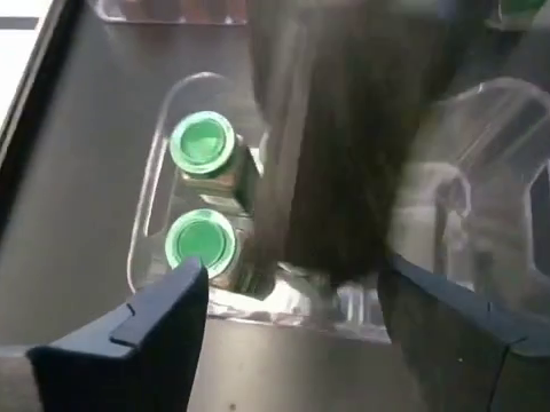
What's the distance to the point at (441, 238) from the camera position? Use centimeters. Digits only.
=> 31.7
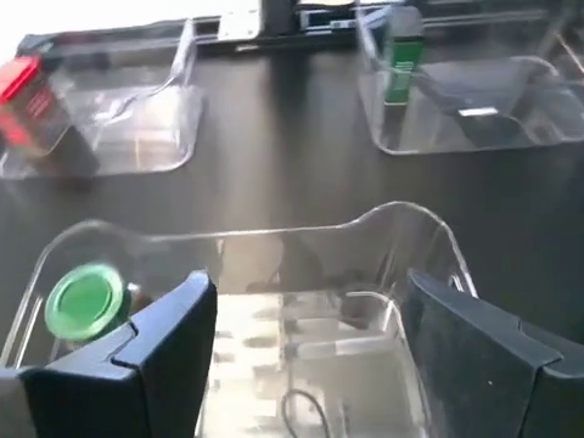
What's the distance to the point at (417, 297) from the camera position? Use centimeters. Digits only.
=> 9.5
